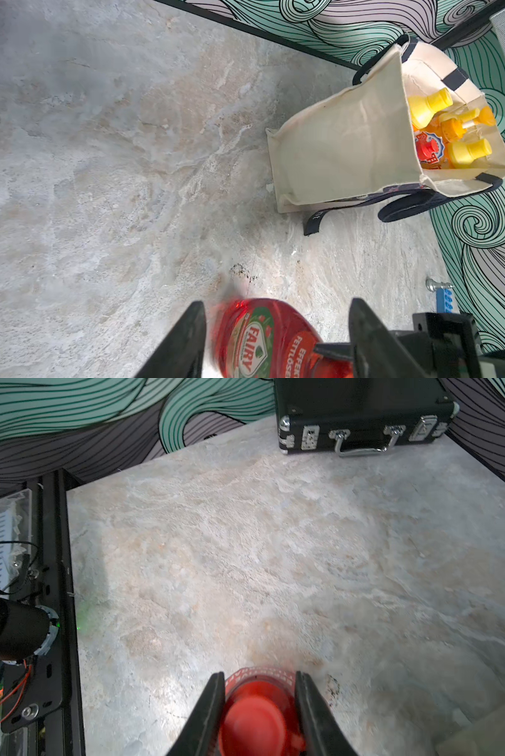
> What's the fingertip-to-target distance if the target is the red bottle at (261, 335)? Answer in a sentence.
From the fingertips, the distance to the red bottle at (261, 335) comes to 20.4 centimeters.
